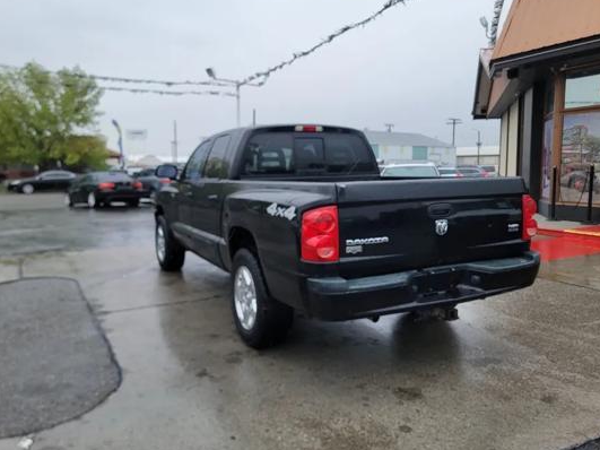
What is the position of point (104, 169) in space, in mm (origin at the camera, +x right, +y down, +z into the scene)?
(-18445, -5282, 49925)

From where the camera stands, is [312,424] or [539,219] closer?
[312,424]

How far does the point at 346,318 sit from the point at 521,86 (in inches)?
492

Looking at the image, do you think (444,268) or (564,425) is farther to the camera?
(444,268)

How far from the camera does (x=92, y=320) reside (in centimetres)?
549

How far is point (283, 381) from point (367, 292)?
3.30 feet

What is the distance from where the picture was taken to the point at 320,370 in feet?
13.3

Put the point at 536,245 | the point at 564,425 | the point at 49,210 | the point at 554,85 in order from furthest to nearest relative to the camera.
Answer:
the point at 49,210, the point at 554,85, the point at 536,245, the point at 564,425

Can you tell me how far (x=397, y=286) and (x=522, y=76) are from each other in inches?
416

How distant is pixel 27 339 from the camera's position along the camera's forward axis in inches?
194

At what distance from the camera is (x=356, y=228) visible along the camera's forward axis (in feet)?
11.3

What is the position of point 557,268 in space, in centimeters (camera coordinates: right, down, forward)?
(351, 59, 717)

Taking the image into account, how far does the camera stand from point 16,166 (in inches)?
1932

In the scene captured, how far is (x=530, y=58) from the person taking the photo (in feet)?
32.2

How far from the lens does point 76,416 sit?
11.3ft

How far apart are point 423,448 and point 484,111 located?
25.1m

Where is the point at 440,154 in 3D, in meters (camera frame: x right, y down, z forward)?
(20.93, -10.55, 78.60)

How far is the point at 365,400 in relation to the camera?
11.6 ft

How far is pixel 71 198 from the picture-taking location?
2140 centimetres

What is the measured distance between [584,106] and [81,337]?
33.0 feet

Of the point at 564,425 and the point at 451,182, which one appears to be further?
the point at 451,182

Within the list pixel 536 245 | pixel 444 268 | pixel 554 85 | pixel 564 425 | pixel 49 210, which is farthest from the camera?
pixel 49 210

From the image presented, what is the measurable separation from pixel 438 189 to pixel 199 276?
4.55 m
